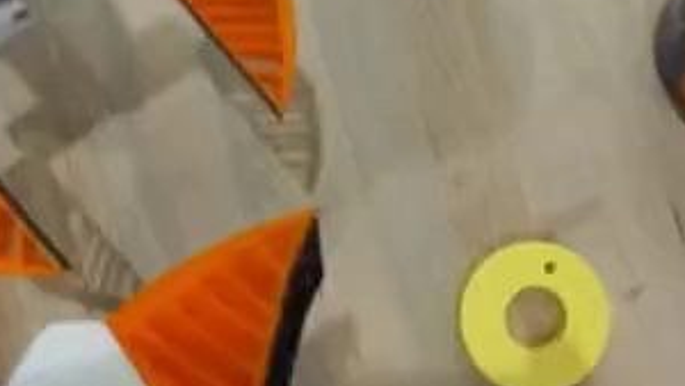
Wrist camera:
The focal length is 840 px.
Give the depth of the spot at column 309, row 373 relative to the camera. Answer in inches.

About 18.8 inches from the camera.

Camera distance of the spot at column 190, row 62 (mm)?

Roughly 504 millimeters from the viewpoint.

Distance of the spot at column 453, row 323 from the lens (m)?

Maybe 0.482 meters.

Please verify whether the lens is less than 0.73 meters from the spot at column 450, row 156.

yes

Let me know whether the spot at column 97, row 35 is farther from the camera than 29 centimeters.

yes

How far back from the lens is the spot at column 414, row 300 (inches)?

Approximately 19.1 inches.

